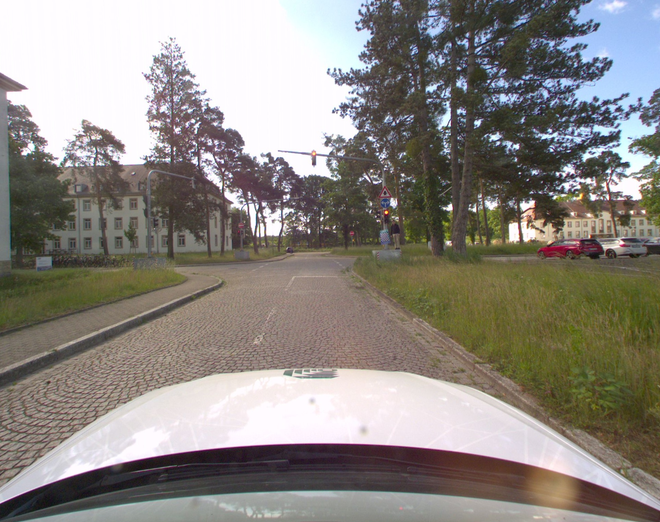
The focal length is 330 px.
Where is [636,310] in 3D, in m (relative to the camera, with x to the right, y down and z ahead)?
(4.39, 0.69, 5.15)

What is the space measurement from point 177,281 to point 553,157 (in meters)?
21.6

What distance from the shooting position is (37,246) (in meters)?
30.9

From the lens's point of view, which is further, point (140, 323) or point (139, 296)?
point (139, 296)

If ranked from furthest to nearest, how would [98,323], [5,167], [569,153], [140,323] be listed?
[5,167] → [569,153] → [140,323] → [98,323]

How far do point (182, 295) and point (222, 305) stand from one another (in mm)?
2391

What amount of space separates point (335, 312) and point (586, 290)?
4520mm

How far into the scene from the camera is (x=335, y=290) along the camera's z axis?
37.6 ft

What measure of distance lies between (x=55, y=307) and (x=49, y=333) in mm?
2322

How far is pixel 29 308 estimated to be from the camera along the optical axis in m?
6.90

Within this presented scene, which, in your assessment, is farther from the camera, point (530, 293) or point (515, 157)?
point (515, 157)

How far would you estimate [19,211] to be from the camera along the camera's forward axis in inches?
1174

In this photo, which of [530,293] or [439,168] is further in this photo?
[439,168]

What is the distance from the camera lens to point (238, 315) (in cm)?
731

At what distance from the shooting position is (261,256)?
135 ft

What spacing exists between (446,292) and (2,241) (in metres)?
25.2

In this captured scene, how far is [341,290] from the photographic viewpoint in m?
11.5

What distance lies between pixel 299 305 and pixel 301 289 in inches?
125

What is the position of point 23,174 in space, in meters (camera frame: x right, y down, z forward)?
(-28.68, -7.90, 28.24)

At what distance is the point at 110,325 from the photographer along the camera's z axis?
6399 millimetres

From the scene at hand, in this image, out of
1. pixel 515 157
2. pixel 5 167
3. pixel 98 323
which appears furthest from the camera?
pixel 5 167

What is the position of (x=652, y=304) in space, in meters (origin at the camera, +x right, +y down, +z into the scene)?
(4.81, 0.63, 5.38)

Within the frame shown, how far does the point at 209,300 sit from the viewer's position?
988 cm
